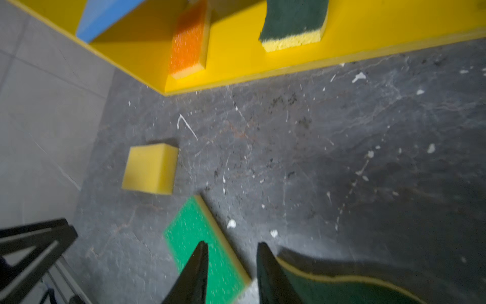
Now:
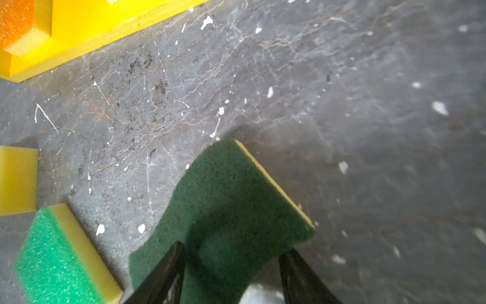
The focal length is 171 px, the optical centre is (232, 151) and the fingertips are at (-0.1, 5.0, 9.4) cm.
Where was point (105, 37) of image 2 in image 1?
[254, 76]
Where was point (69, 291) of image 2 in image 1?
[216, 267]
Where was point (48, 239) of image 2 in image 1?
[196, 221]
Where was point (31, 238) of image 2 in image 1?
[180, 216]
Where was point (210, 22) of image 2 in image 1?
[363, 77]
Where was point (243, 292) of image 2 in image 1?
out of view
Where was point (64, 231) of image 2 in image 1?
[206, 218]
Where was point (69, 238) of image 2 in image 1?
[211, 225]
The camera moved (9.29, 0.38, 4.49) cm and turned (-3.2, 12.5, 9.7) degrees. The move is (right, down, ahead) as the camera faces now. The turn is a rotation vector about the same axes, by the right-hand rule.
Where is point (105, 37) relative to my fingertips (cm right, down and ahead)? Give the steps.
In image 1: (254, 76)
Lens distortion: small
Corrected for the turn = (254, 76) rotated by (3.2, -12.5, -9.7) degrees = (203, 64)
Disparity in x = 203 − 105 = 98 px
Pixels from centre = 203 − 232 = -29 px
Depth = (focal length × move right − pixels from centre × move ahead) ÷ disparity = (171 × 9.29 − (-29) × 4.49) ÷ 98 = (1588.59 − (-130.21)) ÷ 98 = 1718.8 ÷ 98 = 17.5 cm
Right of the camera ≈ -13.0 cm
Down from the camera ≈ -11.0 cm
From the fingertips = (right, down, depth) − fingertips = (-13.0, -11.0, 17.5) − (-0.1, 5.0, 9.4) = (-12.9, -16.0, 8.1) cm
Between the fingers? no
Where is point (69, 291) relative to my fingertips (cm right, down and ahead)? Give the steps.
In image 1: (216, 267)
Lens distortion: small
Corrected for the turn = (216, 267) rotated by (3.2, -12.5, -9.7) degrees = (198, 261)
Disparity in x = 198 − 69 = 129 px
Pixels from centre = 198 − 232 = -34 px
Depth = (focal length × move right − pixels from centre × move ahead) ÷ disparity = (171 × 9.29 − (-34) × 4.49) ÷ 129 = (1588.59 − (-152.66)) ÷ 129 = 1741.25 ÷ 129 = 13.5 cm
Right of the camera ≈ -12.9 cm
Down from the camera ≈ 10.4 cm
From the fingertips = (right, down, depth) − fingertips = (-12.9, 10.4, 13.5) − (-0.1, 5.0, 9.4) = (-12.8, 5.4, 4.1) cm
Between the fingers? no
